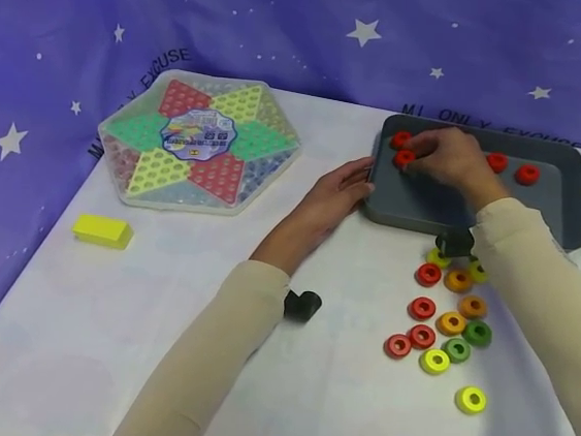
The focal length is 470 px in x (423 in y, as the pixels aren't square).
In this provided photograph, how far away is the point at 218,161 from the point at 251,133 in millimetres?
68

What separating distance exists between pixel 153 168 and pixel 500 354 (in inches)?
19.49

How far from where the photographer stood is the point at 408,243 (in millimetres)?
589

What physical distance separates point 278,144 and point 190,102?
0.157 metres

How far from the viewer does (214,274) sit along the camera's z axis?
1.903ft

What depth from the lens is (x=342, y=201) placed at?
0.543m

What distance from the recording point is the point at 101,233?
0.572m

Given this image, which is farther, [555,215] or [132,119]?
[132,119]

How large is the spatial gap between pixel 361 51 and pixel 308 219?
30.5 centimetres

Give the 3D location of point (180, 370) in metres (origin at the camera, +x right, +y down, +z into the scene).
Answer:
(-0.093, 0.143, 0.402)

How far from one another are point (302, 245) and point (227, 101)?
0.309 m

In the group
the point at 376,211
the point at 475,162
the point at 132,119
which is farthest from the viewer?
the point at 132,119

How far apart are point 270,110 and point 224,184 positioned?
15.6 cm

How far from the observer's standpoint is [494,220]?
0.460m

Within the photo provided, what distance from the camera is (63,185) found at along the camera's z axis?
2.040 feet

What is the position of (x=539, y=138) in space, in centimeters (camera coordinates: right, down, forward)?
(36.7, -13.1, 68.4)

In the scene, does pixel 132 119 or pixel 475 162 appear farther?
pixel 132 119

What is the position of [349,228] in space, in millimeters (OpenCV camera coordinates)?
(75, 15, 601)

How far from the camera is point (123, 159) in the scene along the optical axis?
651mm

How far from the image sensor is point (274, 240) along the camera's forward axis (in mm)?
503

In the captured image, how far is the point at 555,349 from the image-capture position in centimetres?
36.0

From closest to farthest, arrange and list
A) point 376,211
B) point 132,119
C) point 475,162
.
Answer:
point 475,162 < point 376,211 < point 132,119
